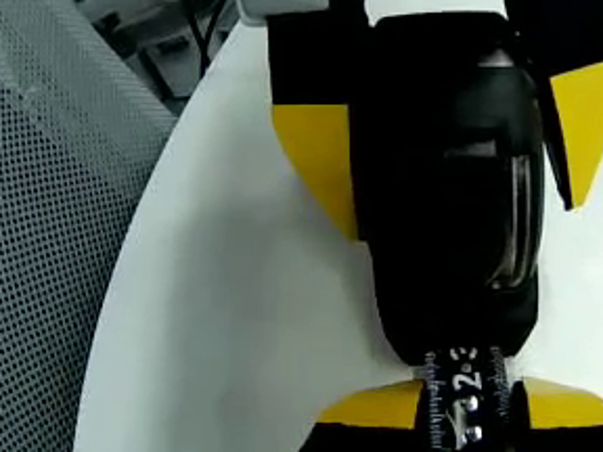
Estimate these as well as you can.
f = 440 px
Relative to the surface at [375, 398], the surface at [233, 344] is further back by 6.6 centimeters.
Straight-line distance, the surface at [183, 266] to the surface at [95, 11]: 132.4 centimeters.
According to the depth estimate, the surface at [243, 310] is 17.1 centimeters from the camera.
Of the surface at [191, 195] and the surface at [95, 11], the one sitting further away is the surface at [95, 11].
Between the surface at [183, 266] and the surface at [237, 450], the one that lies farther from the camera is the surface at [183, 266].
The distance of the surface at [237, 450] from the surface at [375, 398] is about 6.7 centimeters.
